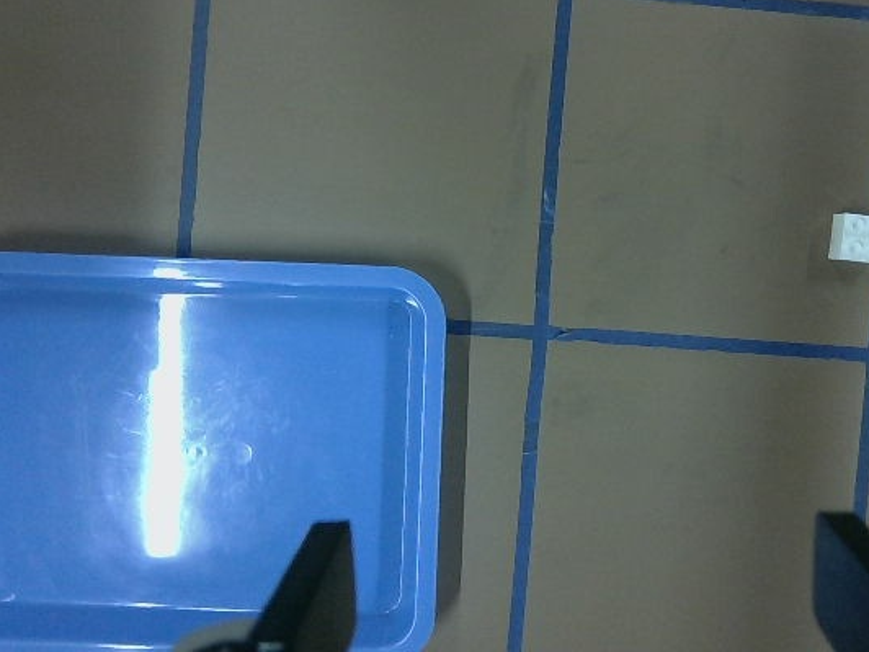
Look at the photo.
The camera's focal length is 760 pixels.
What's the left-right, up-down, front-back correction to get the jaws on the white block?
Right 218 millimetres / up 34 millimetres / forward 370 millimetres
